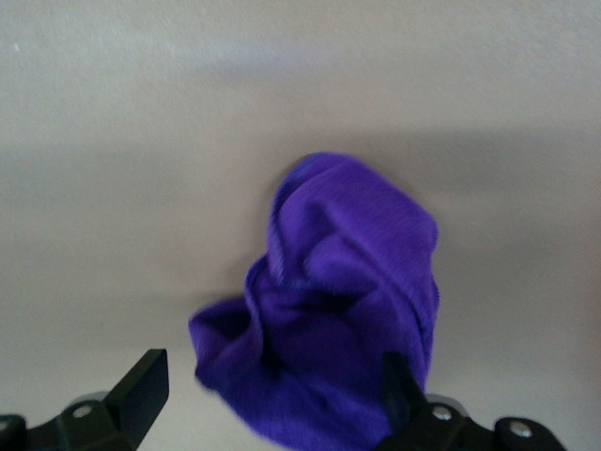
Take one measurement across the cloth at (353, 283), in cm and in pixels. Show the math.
Physical size ≈ 12.1 cm
Endpoints: (255, 429), (411, 199)
Apparent size = √((411 - 255)² + (429 - 199)²) = 278 px
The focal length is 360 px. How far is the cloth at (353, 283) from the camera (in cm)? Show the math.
Depth = focal length · physical size / apparent size = 360 · 12.1 / 278 = 15.7 cm
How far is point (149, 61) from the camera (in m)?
0.163
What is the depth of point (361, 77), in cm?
16.5
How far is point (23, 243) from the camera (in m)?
0.192
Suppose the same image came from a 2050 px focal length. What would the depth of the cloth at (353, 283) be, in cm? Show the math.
Depth = focal length · physical size / apparent size = 2050 · 12.1 / 278 = 89.2 cm
